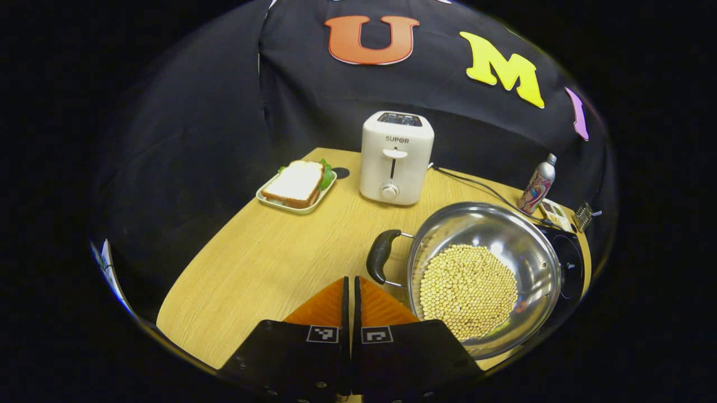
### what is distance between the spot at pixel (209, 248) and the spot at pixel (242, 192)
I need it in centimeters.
Straight line: 41.1 centimeters.

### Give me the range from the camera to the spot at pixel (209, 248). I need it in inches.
8.6 inches or so.

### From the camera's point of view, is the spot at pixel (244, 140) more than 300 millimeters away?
Yep.

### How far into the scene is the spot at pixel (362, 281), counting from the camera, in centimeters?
Approximately 13.4 centimeters.

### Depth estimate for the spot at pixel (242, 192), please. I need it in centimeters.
Looks like 56.3 centimeters.

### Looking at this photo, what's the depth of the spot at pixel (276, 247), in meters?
0.240 meters or so.

